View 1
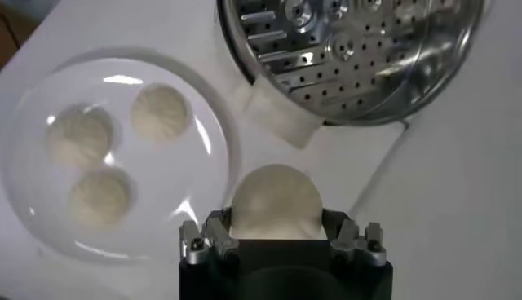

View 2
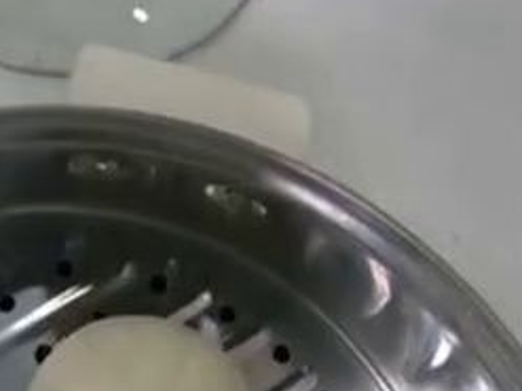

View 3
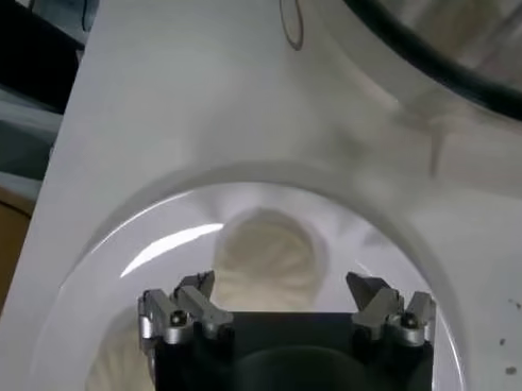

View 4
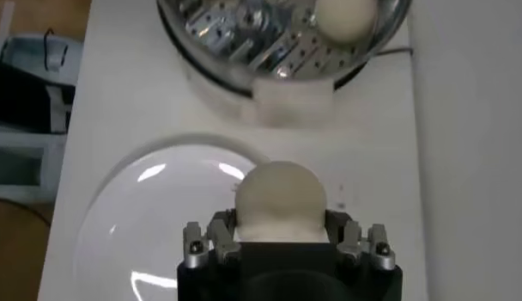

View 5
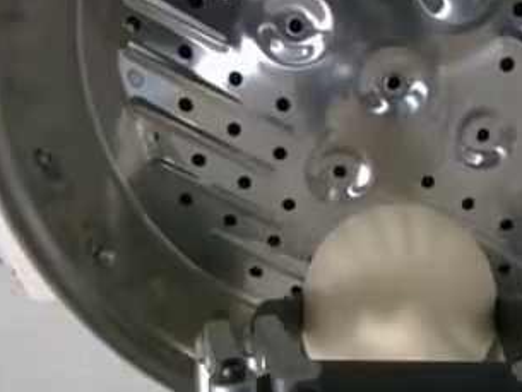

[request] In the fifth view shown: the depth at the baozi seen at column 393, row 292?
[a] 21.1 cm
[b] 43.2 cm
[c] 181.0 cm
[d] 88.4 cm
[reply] a
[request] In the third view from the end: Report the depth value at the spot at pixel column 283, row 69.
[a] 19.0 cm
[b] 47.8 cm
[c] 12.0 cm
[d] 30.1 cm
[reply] d
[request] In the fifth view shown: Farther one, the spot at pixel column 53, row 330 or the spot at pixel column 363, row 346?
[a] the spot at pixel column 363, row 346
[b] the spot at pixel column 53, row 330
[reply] b
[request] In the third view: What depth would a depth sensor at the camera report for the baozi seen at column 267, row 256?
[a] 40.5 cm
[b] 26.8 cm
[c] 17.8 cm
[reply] b
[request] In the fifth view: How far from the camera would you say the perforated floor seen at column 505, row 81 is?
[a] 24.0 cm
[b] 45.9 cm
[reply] a
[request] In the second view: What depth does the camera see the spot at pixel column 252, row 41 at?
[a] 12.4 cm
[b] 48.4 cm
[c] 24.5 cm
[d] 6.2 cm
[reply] b
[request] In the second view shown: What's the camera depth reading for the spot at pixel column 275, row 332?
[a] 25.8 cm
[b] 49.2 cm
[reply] a
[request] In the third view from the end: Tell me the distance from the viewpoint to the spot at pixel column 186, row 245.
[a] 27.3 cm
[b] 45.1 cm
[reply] a
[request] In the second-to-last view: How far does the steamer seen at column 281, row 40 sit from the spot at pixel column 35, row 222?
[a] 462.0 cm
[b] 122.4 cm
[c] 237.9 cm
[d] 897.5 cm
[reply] b
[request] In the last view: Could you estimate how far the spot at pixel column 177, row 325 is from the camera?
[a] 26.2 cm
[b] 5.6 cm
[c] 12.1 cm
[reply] a
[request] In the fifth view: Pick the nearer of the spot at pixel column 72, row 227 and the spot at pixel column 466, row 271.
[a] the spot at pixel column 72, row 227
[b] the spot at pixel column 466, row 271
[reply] b
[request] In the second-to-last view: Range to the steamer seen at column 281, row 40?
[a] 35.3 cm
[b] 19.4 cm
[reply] a
